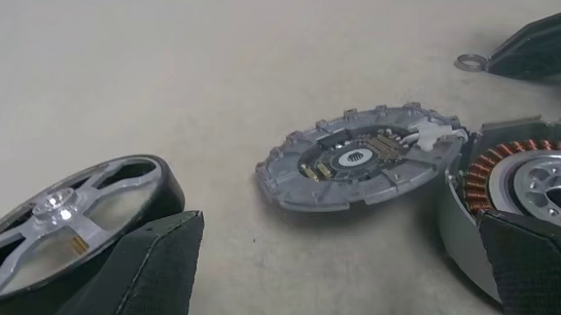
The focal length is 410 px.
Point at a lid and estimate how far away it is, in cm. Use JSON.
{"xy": [376, 154], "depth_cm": 17.8}
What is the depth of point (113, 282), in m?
0.066
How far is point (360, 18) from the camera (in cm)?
34.7
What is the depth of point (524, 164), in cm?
15.9
